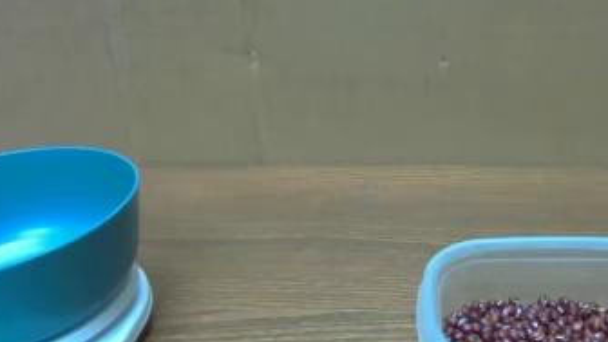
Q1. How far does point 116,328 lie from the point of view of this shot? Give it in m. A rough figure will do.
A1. 0.38 m

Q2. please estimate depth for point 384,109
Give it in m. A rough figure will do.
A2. 0.60 m

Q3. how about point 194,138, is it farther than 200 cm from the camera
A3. no

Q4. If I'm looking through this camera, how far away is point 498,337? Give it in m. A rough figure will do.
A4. 0.30 m

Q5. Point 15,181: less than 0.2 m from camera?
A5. no

